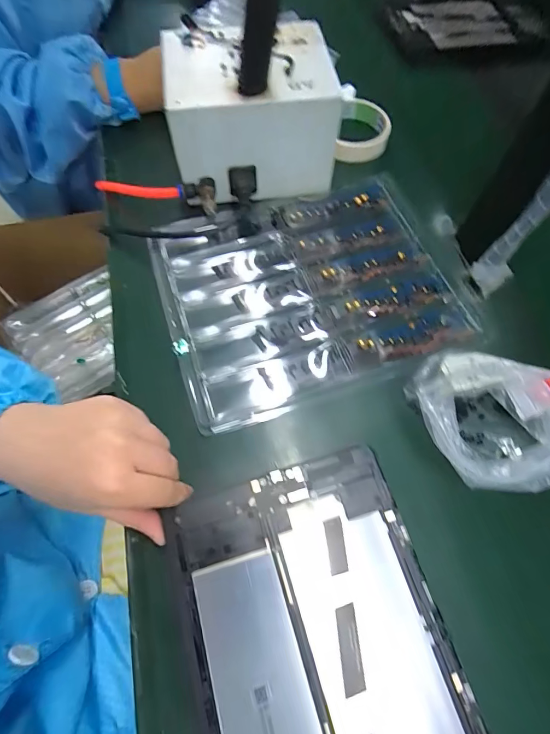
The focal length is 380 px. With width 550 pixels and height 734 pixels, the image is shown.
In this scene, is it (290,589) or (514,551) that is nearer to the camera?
(290,589)

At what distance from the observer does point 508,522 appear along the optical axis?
2.018ft

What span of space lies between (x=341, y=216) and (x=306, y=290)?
105mm

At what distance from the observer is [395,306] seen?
36.6cm

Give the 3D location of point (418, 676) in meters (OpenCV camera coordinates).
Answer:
(0.086, 0.184, 0.228)

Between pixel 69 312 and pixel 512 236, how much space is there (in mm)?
660

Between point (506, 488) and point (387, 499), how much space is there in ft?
0.27

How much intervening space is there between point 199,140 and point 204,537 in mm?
338

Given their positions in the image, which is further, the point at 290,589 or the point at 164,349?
the point at 164,349

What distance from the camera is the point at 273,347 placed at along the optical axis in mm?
340

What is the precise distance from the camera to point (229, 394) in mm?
326

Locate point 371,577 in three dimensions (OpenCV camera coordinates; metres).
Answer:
(0.063, 0.138, 0.251)

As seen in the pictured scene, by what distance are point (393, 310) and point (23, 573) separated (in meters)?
0.39

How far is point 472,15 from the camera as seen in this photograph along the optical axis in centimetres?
60.0

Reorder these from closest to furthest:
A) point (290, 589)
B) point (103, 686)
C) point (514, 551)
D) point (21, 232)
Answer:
point (290, 589) < point (103, 686) < point (514, 551) < point (21, 232)

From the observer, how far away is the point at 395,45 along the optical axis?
22.03 inches

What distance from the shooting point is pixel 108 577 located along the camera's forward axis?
0.38 metres

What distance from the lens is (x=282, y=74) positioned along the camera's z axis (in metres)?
0.35

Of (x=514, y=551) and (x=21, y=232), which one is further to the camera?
(x=21, y=232)

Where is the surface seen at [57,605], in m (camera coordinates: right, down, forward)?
(-0.176, 0.193, 0.310)

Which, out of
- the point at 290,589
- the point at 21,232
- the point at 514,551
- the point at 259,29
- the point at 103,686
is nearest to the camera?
the point at 290,589

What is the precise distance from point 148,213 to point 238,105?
16.3 cm

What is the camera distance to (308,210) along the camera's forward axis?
0.42 meters
